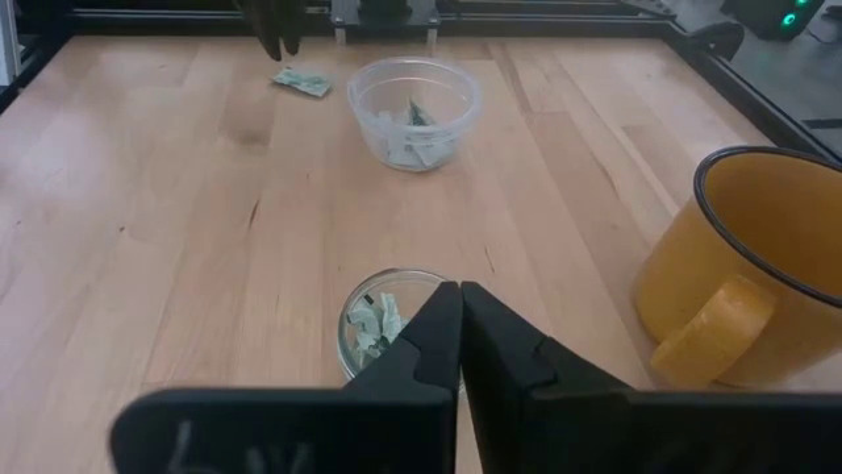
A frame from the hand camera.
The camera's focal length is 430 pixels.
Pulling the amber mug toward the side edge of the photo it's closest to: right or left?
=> right
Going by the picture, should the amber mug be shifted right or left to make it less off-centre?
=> left
